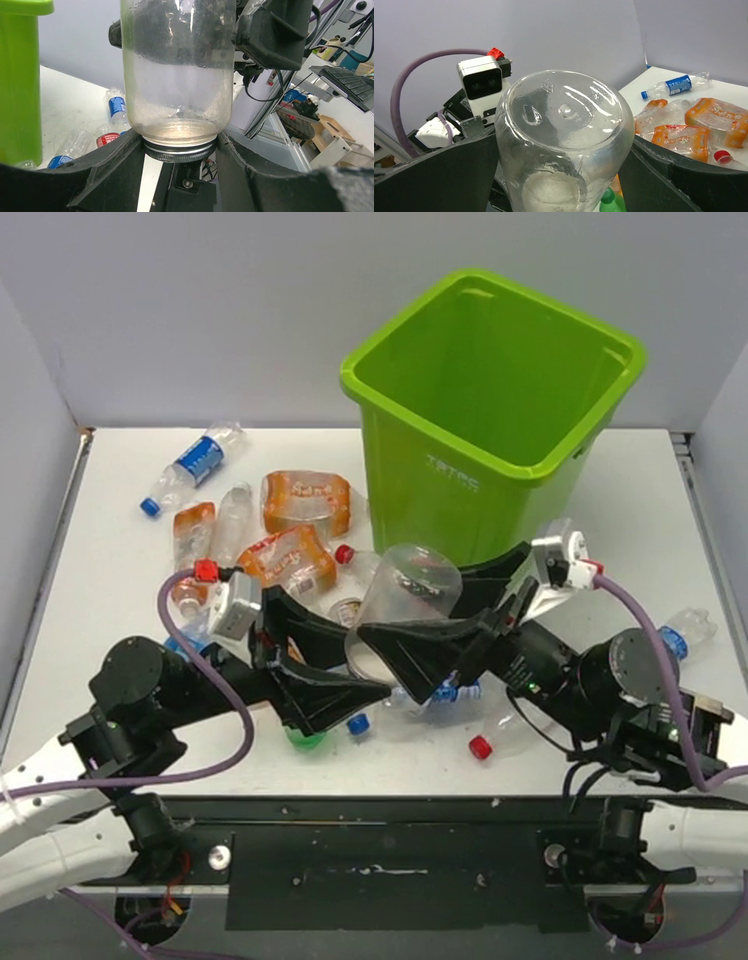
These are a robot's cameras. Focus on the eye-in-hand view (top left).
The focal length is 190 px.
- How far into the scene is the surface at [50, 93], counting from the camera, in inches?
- 26.0 inches.
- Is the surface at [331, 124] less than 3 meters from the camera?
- Yes.
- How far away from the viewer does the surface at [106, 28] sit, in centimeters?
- 71.1 centimeters.
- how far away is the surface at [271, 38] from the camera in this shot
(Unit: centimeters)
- 11.4 centimeters.
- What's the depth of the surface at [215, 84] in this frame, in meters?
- 0.106 meters.
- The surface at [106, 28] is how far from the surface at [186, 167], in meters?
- 0.577 meters.
